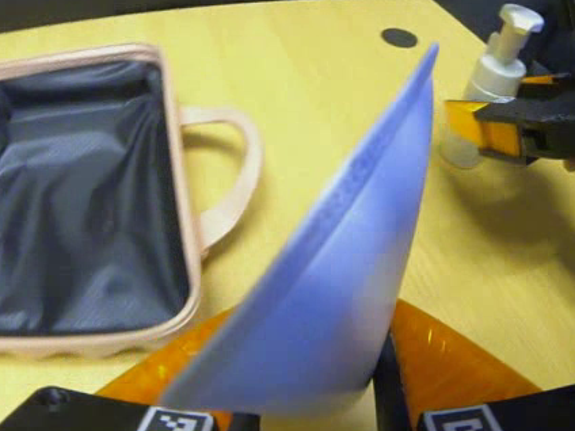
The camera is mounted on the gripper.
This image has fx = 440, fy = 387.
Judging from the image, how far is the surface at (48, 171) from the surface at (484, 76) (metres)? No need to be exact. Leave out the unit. 0.40
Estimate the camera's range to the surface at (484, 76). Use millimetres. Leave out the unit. 318
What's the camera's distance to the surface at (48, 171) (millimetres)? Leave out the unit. 350
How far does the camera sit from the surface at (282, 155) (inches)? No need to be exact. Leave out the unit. 16
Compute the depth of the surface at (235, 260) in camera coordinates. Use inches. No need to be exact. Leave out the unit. 13
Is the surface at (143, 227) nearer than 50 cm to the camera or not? yes
